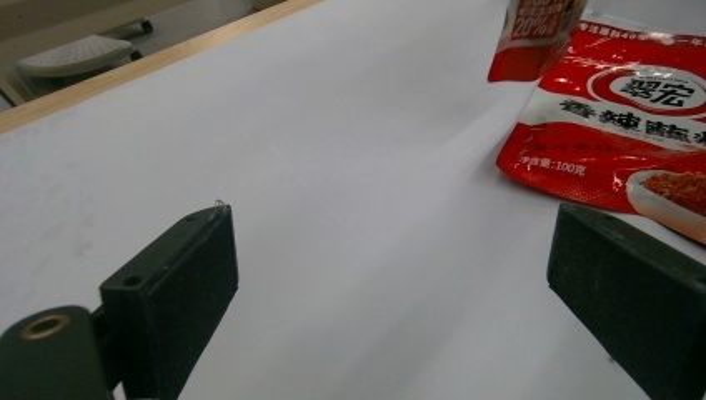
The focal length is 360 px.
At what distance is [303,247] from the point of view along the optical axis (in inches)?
8.39

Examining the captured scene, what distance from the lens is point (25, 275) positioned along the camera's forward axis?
21.3 cm

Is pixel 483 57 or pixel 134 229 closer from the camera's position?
pixel 134 229

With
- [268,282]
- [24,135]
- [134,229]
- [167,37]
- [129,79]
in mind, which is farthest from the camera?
[167,37]

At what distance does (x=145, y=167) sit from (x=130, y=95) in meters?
0.113

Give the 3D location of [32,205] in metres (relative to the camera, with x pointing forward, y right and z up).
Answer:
(0.250, -0.224, -0.005)

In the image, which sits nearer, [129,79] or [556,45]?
[556,45]

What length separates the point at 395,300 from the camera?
0.187 m

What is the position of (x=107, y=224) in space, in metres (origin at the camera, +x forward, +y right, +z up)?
(0.235, -0.161, -0.017)

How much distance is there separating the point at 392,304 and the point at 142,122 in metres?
0.264

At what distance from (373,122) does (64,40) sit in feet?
4.162

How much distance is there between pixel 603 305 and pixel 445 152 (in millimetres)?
190

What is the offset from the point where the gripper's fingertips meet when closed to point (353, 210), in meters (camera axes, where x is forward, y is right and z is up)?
(0.117, -0.009, -0.001)

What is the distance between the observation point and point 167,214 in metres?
0.237

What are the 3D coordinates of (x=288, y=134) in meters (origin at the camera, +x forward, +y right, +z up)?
(0.284, -0.049, 0.051)

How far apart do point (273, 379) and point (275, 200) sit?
4.36 inches

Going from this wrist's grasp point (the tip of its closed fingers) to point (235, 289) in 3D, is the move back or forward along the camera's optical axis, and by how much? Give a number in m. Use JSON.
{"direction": "back", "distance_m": 0.020}

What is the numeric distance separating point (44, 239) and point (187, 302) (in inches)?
9.03

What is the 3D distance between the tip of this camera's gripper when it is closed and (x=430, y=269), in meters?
0.097

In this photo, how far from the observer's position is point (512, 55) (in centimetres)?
20.4

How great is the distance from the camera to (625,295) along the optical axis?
7.2cm

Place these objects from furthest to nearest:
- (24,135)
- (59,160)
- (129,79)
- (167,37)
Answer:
(167,37)
(129,79)
(24,135)
(59,160)

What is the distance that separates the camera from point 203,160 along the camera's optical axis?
27.1 centimetres

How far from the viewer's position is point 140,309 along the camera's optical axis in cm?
5.9

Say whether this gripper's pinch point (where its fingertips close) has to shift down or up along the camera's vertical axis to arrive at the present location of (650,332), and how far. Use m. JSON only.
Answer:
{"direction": "down", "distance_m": 0.018}

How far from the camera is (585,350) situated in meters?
0.165

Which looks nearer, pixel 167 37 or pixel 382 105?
pixel 382 105
